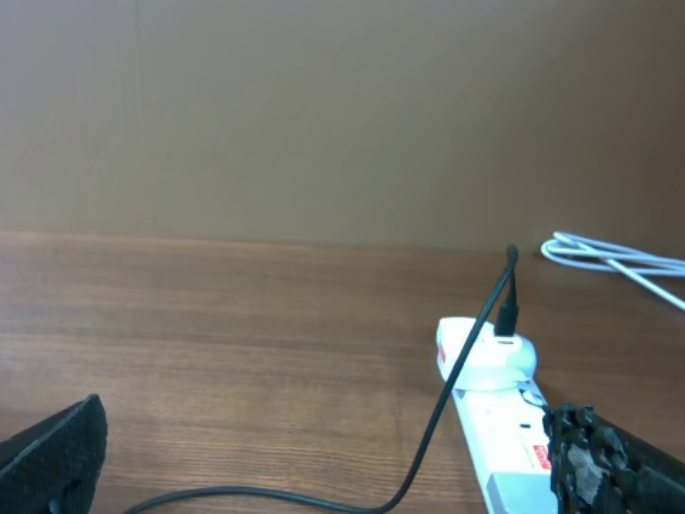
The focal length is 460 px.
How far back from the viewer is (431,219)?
64.3 cm

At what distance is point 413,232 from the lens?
65.0 cm

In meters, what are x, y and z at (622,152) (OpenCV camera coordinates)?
(0.368, -0.138, 0.613)

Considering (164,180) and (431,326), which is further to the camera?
(164,180)

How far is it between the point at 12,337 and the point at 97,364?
0.098 m

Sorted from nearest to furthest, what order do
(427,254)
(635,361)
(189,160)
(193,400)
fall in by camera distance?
(193,400), (635,361), (189,160), (427,254)

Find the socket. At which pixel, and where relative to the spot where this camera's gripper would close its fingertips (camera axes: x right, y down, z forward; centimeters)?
(504, 427), offset (11.5, 8.3, 22.7)

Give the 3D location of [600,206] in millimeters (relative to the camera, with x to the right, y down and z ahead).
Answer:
(355, -70, 645)

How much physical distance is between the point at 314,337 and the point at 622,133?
18.95 inches

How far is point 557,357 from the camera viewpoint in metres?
0.445

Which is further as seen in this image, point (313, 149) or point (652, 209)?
point (652, 209)

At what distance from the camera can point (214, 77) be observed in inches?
21.84

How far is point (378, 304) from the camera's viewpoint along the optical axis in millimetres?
510

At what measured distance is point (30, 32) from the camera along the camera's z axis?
525 millimetres

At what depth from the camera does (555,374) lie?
0.419 m

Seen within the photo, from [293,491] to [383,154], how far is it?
42.8 centimetres

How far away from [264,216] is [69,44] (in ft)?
1.010

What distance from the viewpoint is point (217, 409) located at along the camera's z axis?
1.156 feet
